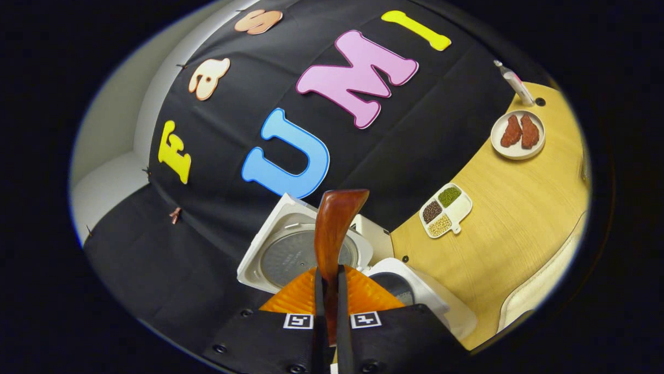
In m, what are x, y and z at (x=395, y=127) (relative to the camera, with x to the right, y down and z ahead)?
(0.211, -0.221, 0.518)

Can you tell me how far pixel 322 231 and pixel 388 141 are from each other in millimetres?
518

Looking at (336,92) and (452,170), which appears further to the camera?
(452,170)

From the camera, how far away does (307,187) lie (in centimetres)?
65.4

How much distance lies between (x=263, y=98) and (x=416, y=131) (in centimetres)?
54.5

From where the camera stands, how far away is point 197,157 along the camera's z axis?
0.593 metres

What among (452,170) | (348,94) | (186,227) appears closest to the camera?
(348,94)

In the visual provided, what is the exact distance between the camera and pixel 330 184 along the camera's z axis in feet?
2.111

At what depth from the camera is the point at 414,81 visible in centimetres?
42.2

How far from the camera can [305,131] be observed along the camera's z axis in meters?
0.559

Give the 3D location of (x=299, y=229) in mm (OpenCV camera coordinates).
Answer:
(-57, 84, 292)

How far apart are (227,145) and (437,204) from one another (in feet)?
2.619

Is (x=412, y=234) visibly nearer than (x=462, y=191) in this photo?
No

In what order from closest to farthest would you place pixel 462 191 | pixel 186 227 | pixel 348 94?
pixel 462 191 → pixel 348 94 → pixel 186 227

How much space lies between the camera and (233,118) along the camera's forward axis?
54.6 cm

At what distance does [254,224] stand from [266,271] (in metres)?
0.457

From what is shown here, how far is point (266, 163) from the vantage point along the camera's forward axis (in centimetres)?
62.0

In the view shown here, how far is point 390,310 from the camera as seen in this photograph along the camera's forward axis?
63mm

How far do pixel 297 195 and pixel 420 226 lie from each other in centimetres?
46.7

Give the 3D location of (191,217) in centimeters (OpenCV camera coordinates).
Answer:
(-70.1, 17.1, 64.6)

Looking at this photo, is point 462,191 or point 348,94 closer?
point 462,191

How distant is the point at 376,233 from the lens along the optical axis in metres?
0.560

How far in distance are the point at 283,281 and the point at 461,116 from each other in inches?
30.68
